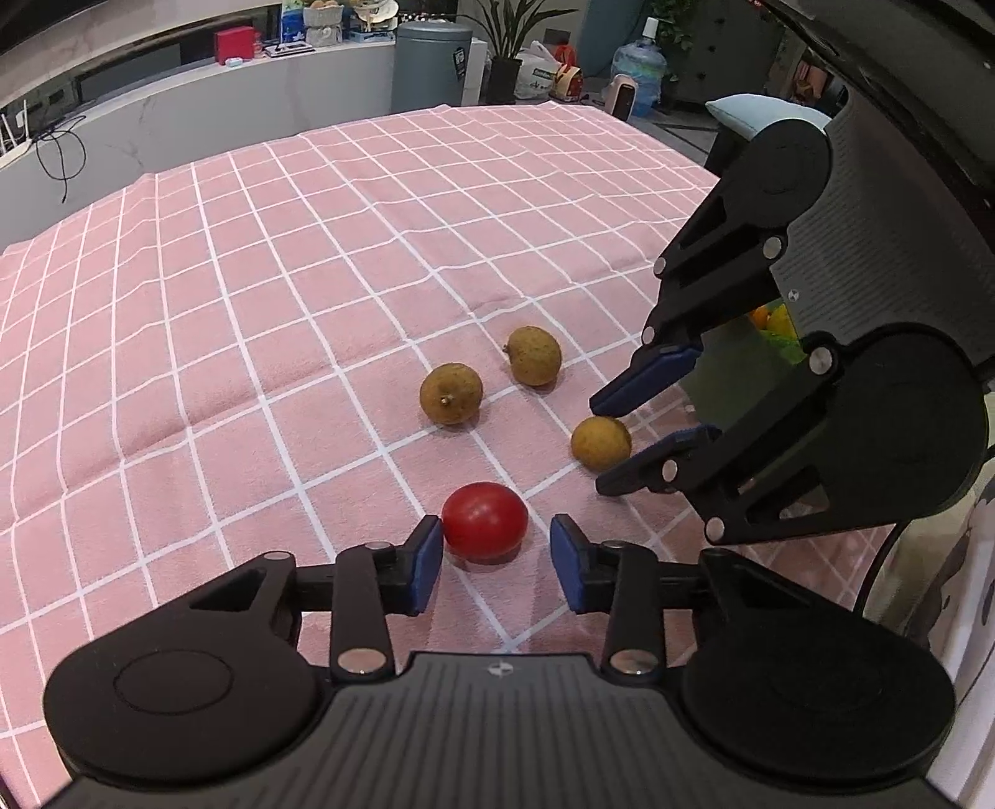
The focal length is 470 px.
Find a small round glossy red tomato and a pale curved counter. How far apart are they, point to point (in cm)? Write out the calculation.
Small round glossy red tomato: at (484, 523), depth ≈ 15.6 cm
Pale curved counter: at (235, 105), depth ≈ 104.9 cm
Difference across the image ≈ 131.6 cm
Depth difference = 104.9 - 15.6 = 89.3 cm
Straight-line distance = sqrt(difference across the image^2 + depth difference^2) = sqrt(131.6^2 + 89.3^2) = 159.0 cm
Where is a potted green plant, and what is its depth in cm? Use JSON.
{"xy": [507, 37], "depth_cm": 146.4}
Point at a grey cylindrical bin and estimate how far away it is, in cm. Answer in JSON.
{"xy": [430, 66], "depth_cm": 116.2}
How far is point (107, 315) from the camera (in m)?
0.210
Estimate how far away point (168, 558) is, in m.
0.145
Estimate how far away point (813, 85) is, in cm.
292.9
